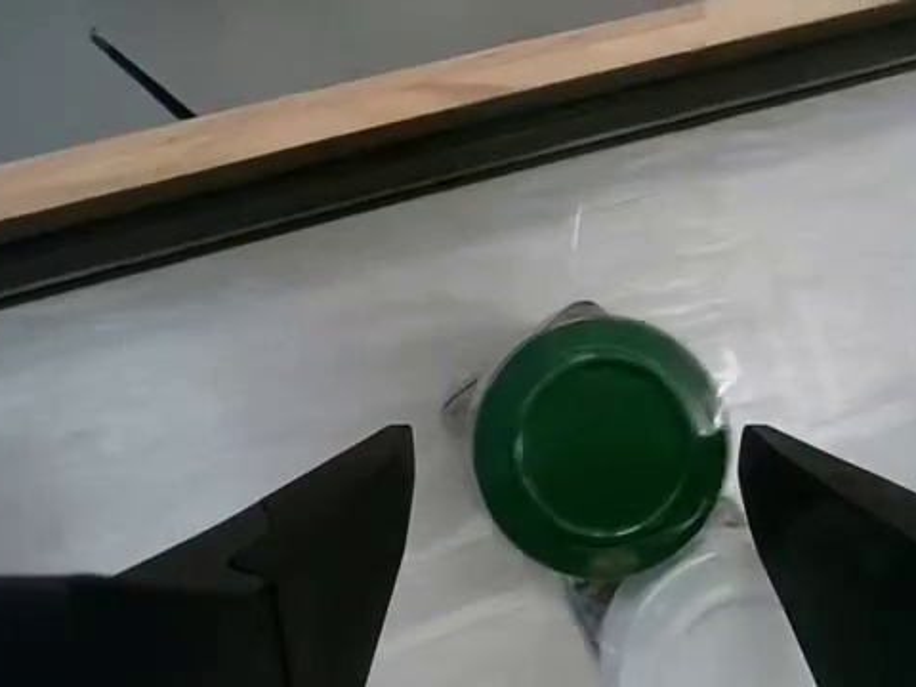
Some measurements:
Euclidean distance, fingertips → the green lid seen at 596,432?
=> 0.9 centimetres
